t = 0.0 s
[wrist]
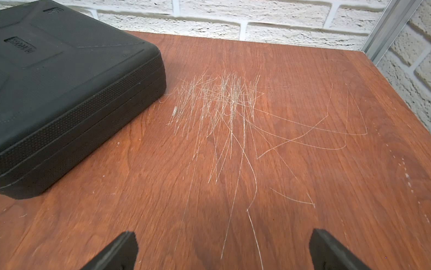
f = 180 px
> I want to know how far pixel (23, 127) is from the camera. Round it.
6 inches
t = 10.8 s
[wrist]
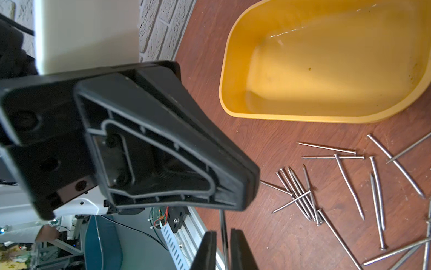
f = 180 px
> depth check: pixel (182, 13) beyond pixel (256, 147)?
Yes
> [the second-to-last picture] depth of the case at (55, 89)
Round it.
6 inches
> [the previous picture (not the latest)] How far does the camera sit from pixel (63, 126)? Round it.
6 inches
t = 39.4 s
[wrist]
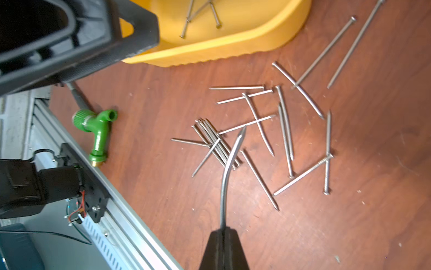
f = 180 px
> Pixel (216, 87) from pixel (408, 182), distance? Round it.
8 inches
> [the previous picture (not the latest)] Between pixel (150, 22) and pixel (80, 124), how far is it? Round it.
23 inches
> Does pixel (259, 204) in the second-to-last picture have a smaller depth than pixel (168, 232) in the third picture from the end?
No
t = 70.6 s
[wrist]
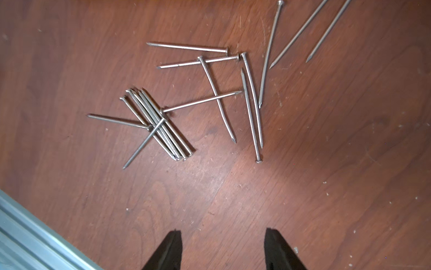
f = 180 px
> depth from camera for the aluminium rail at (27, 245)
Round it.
10 inches
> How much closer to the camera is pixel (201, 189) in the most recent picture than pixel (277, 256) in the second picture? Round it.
3 inches
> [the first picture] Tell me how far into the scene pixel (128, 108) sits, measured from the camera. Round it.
8 inches
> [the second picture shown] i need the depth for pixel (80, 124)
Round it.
4 inches
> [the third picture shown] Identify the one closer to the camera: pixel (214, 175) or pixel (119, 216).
Pixel (214, 175)
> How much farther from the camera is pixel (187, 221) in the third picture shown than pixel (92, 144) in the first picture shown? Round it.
3 inches
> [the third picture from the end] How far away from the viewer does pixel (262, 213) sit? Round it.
11 inches
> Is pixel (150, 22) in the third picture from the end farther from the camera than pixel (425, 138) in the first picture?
Yes
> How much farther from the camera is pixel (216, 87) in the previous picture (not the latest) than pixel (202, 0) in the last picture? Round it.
3 inches
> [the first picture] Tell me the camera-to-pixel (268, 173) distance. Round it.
7 inches
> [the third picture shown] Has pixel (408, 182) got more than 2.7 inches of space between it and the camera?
Yes
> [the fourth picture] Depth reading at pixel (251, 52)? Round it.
6 inches
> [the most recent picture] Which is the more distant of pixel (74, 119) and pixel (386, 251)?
Pixel (74, 119)
